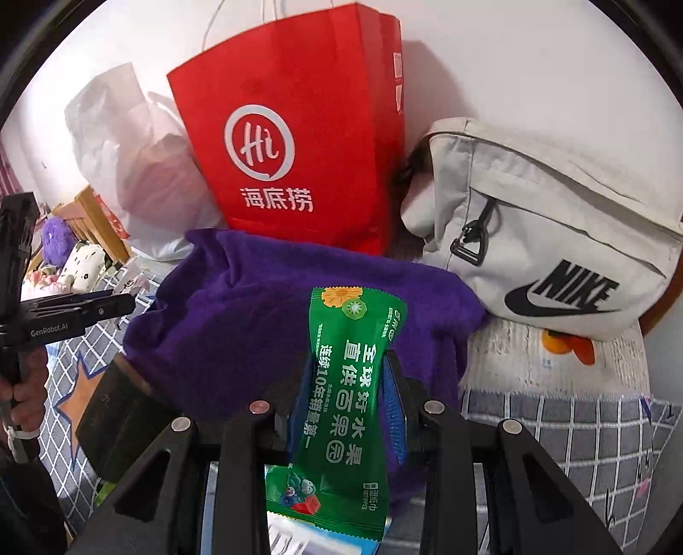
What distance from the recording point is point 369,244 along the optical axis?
0.891ft

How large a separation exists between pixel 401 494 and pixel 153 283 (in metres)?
0.423

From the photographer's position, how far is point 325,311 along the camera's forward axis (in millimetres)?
126

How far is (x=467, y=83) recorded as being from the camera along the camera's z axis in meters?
0.198

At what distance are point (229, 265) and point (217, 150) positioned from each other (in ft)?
0.492

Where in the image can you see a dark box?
(124,418)

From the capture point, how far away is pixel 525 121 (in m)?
0.200

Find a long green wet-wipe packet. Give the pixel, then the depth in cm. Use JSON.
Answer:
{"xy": [341, 401], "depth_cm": 10.3}

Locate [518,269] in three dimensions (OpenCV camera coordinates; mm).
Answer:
(148, -18, 192)

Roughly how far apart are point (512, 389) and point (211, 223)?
42.9 centimetres

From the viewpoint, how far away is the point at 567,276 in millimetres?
169

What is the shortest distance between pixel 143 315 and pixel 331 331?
0.894ft

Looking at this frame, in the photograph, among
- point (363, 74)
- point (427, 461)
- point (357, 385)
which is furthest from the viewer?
point (363, 74)

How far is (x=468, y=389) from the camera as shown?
7.97 inches

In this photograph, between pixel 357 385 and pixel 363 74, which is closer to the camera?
pixel 357 385

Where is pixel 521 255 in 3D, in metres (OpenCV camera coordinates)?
(0.147, -0.029, 0.185)

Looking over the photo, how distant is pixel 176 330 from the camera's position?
10.62 inches

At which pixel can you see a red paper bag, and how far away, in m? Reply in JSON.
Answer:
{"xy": [298, 149], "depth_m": 0.207}

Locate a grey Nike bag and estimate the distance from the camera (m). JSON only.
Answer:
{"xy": [554, 222], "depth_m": 0.157}

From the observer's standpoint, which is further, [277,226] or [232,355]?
[277,226]

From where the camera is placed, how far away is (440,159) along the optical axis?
19.1cm
